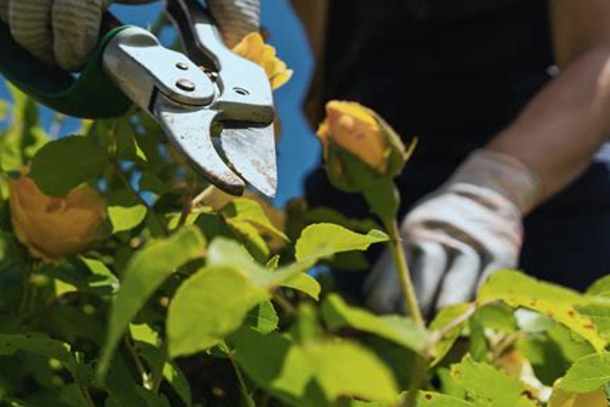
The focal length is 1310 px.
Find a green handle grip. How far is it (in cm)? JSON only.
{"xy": [54, 78], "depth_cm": 70.9}
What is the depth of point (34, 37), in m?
0.71
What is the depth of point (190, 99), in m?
0.60
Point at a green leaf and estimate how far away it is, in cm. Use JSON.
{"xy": [148, 281], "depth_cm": 42.4}
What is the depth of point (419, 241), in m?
0.96
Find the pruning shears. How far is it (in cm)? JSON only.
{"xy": [162, 90], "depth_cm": 59.7}
